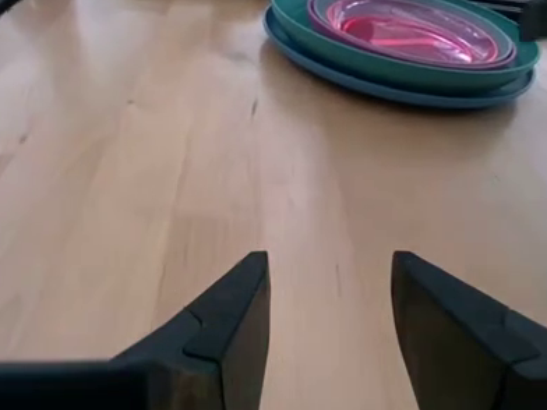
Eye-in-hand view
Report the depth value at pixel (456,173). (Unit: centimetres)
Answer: 30.0cm or so.
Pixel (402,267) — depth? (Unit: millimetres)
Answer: 97mm.
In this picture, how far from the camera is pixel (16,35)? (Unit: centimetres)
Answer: It's about 38.5cm away.
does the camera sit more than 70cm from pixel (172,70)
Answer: No.
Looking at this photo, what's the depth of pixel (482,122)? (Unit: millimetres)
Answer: Its depth is about 363mm.
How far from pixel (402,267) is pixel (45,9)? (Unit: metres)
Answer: I get 0.468m.
